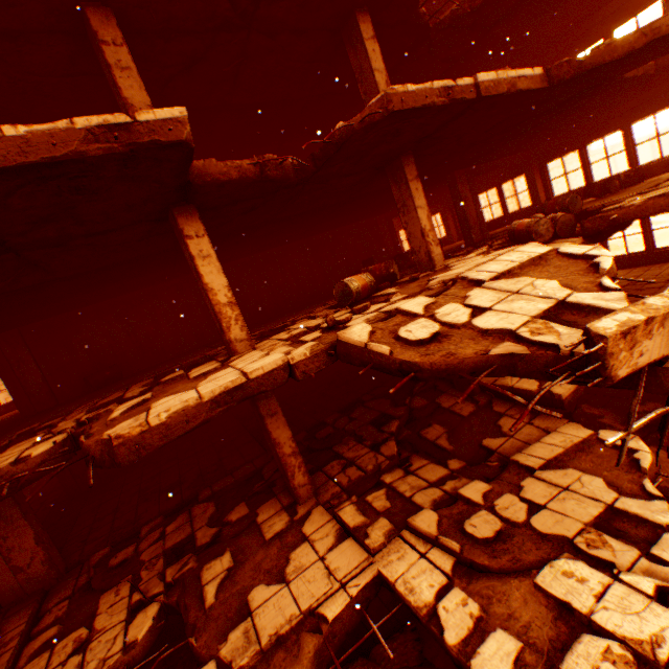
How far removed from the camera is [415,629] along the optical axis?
19.0 ft

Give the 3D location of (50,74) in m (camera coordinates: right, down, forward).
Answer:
(-4.93, -4.51, 5.81)

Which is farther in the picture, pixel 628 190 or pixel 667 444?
pixel 628 190

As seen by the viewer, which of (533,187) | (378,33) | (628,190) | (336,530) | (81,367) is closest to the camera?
(336,530)

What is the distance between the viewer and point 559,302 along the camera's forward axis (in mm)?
3930

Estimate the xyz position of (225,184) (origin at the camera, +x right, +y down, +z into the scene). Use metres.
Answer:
(-1.69, -2.31, 5.16)

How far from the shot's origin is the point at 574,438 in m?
6.23

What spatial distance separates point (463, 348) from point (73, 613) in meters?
8.05

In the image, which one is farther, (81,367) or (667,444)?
(81,367)

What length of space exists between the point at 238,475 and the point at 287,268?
28.9 feet

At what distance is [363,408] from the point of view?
31.2 feet

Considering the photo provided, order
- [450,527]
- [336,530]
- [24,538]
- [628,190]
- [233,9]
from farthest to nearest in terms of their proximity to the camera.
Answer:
[628,190]
[24,538]
[233,9]
[336,530]
[450,527]

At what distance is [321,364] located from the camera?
4.39m

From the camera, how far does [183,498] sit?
820 cm

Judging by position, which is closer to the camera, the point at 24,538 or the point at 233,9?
the point at 233,9

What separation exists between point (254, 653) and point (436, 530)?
2691 mm

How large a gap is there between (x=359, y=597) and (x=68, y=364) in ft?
37.6

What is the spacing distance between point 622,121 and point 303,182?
40.5 feet

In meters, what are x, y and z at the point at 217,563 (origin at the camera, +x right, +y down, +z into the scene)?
(-1.97, 3.87, 5.64)

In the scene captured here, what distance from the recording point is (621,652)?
9.40 feet

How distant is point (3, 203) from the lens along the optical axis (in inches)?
141

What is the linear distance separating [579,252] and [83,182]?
6.79 metres

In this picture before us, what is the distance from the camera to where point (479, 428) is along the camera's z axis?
7488mm
